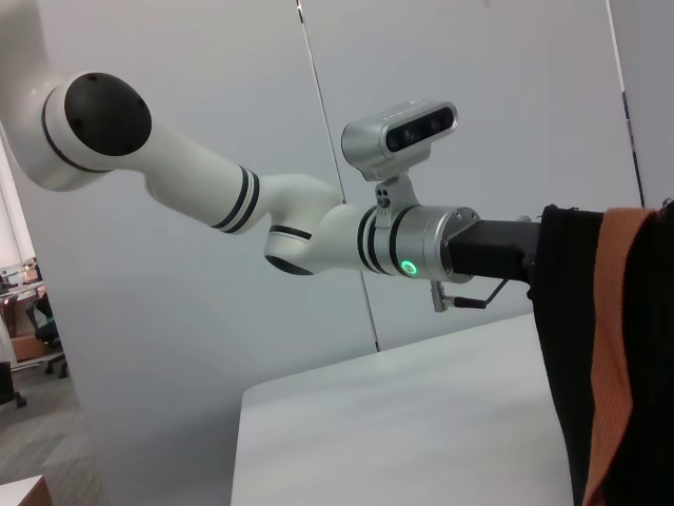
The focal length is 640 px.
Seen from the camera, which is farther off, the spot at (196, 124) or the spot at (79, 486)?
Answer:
The spot at (79, 486).
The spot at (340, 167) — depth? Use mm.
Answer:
829 millimetres.
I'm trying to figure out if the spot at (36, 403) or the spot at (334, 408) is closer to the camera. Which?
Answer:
The spot at (334, 408).
